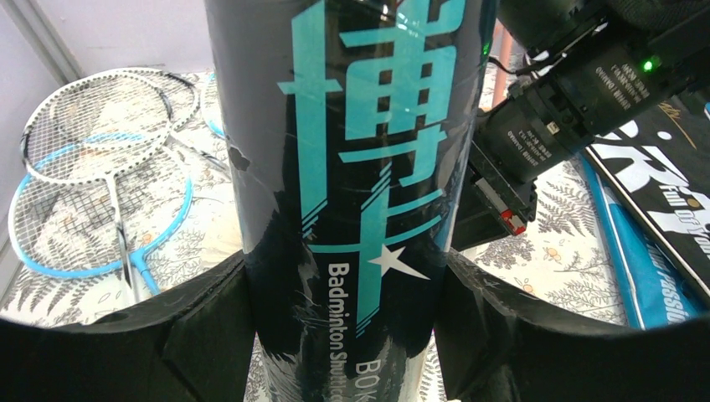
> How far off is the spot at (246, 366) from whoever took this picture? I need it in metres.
I'd say 0.109 metres.
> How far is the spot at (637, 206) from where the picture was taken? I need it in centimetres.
About 40.7 centimetres.
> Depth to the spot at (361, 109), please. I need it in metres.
Its depth is about 0.064 metres.
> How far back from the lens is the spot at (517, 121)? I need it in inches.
9.3 inches.
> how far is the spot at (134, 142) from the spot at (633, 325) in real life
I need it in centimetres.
Approximately 63.4 centimetres.
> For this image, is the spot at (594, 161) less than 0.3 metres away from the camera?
no
